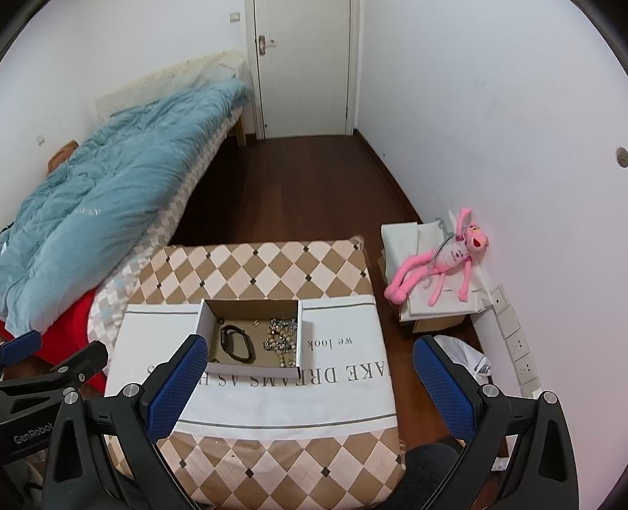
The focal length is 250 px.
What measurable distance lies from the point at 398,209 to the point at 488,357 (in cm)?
100.8

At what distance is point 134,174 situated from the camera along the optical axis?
58.5 cm

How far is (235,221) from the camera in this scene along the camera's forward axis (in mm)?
1367

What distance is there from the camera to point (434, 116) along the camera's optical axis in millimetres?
926

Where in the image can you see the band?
[236,342]

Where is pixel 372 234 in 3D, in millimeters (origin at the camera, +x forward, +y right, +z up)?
(1303, 314, 112)

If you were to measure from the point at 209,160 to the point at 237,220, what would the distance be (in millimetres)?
394

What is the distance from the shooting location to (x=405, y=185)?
4.578 ft

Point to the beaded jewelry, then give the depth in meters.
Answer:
(280,335), 0.437 meters

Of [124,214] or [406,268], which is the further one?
[406,268]

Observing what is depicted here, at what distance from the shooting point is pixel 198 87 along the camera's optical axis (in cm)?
150.5

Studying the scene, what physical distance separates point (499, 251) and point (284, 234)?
100.4 cm

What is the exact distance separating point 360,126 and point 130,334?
2298mm

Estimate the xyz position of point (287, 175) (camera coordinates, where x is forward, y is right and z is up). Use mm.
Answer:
(1702, -190, 570)

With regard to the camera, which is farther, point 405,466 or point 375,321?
point 375,321

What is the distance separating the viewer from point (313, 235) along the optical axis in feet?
4.231

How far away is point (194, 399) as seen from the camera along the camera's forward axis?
0.348 m

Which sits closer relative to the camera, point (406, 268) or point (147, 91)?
point (406, 268)

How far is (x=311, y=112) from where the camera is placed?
205.0 centimetres
